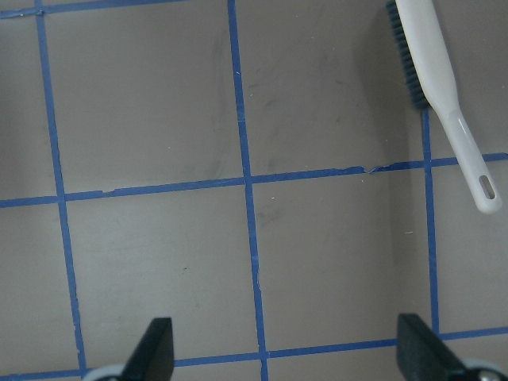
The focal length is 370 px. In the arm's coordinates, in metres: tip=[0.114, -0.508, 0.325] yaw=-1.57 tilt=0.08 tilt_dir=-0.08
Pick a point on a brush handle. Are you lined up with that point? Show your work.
Brush handle: at (482, 186)
Where the gripper would land: (264, 230)
Gap right in the image ≈ 0.240 m
Gap up in the image ≈ 0.054 m
Image right, in the arm's axes = (cos(yaw), sin(yaw)) = (cos(-1.57), sin(-1.57)) = (0.001, -1.000)
Image up, in the arm's axes = (-sin(yaw), cos(yaw)) = (1.000, 0.001)
Move = gap right × image right + gap up × image up = 0.240 × (0.001, -1.000) + 0.054 × (1.000, 0.001) = (0.054, -0.240) m
New position = tip + move = (0.114, -0.508) + (0.054, -0.240) = (0.168, -0.748) m
Length of the move = √(0.054² + (-0.240)²) = 0.246 m
Lined up (within 0.02 m)? 0.246 ≥ 0.02, so no
